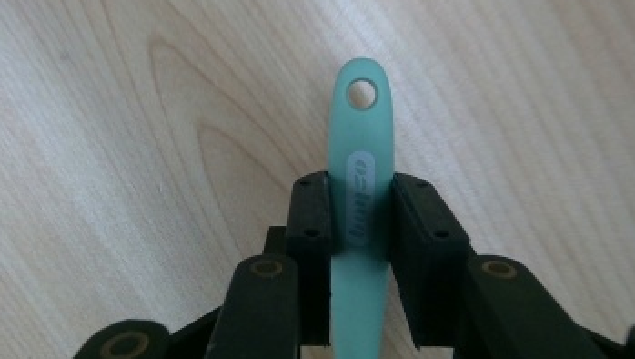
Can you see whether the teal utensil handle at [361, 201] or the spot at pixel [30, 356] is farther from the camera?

spot at pixel [30, 356]

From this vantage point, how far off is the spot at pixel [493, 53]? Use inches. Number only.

4.5

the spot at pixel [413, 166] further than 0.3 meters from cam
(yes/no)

No.

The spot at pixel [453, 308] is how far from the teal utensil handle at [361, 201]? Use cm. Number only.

3.2

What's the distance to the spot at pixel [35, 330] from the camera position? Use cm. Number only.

12.9

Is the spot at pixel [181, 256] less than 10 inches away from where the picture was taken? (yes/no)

Yes.

